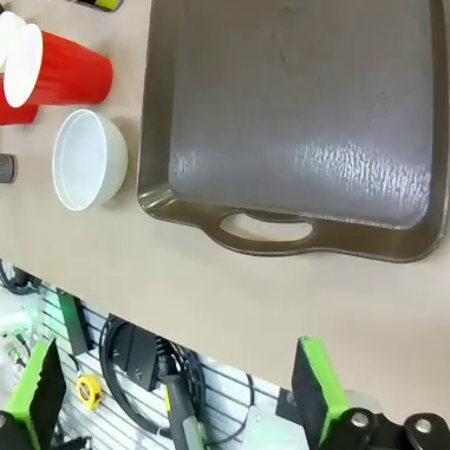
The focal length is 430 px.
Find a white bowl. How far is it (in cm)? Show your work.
Pixel: (90, 155)
Endpoints: (89, 111), (89, 206)
Apparent size = 206 − 111 = 95 px
Actual size ≈ 10.7 cm
Distance = focal length × actual size / apparent size = 430 × 10.7 / 95 = 48.4 cm
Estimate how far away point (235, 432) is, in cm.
54.7
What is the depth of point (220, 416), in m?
0.57
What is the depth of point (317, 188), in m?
0.31
